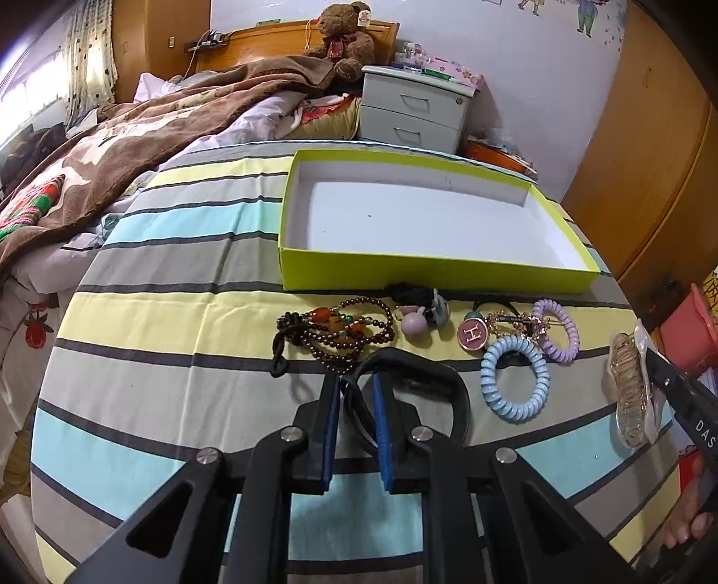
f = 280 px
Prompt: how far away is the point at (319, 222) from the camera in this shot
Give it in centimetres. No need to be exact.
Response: About 21 cm.

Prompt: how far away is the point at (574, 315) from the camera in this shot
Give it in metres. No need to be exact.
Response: About 0.19 m.

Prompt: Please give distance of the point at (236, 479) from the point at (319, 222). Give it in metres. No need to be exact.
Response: About 0.19 m.

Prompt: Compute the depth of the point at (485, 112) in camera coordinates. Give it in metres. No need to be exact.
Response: About 0.97 m.

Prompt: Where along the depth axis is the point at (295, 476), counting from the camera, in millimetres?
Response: About 64 mm.

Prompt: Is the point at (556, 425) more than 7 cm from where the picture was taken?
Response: Yes.

